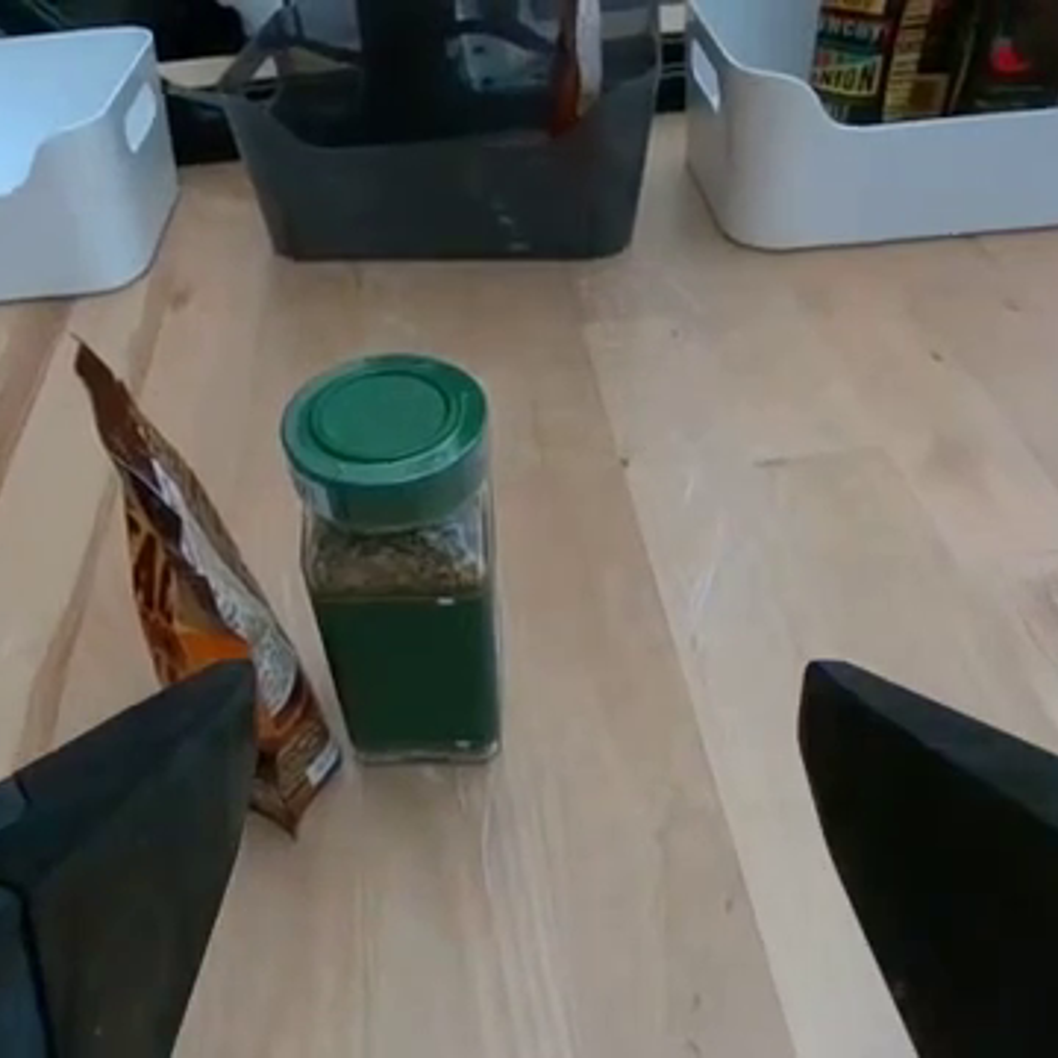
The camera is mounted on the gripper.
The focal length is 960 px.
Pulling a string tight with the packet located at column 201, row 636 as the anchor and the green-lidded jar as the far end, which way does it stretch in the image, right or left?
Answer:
right
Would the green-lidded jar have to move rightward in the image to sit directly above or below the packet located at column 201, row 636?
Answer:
no
